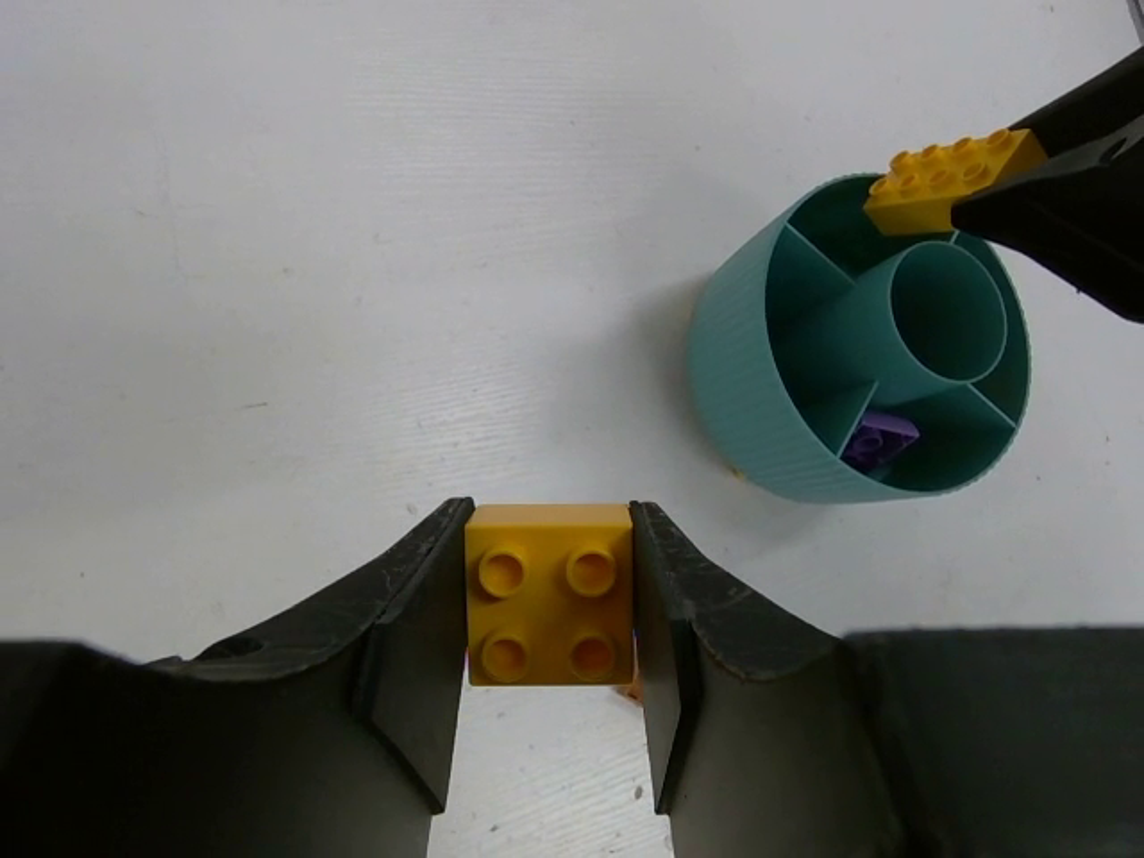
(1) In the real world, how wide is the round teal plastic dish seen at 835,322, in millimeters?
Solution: 158 millimetres
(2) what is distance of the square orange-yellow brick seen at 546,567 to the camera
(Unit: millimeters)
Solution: 129 millimetres
